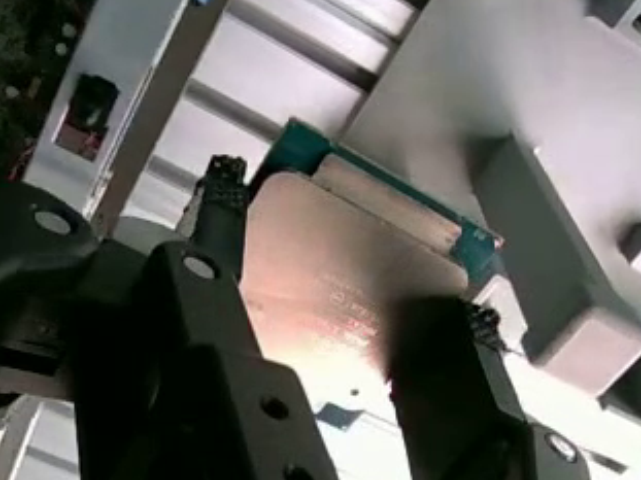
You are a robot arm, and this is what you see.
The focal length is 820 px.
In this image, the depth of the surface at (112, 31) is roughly 18 centimeters.
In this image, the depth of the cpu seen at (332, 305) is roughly 15 centimeters.
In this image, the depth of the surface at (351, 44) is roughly 35 centimeters.
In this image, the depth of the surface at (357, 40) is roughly 35 centimeters.
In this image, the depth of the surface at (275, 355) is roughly 15 centimeters.
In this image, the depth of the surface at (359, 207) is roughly 14 centimeters.
